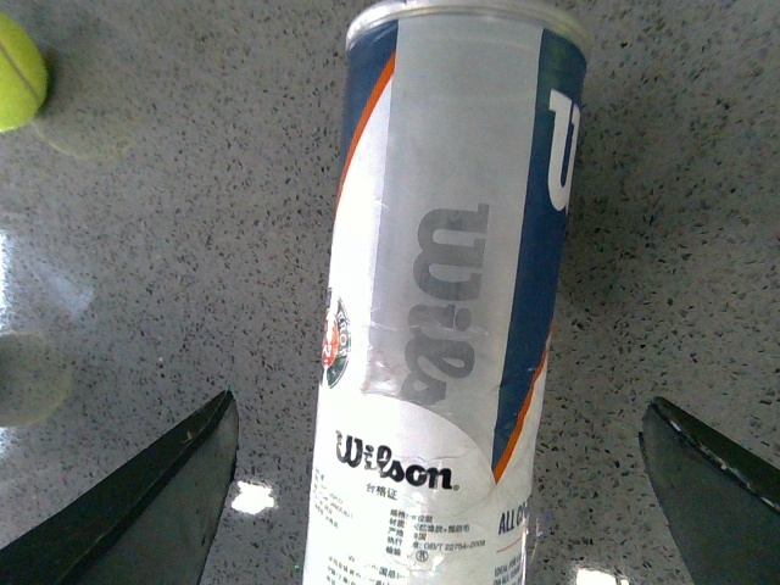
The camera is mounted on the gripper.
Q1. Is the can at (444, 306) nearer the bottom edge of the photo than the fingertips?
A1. no

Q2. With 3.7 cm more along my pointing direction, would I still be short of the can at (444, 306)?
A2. no

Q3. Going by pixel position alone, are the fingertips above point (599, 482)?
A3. yes

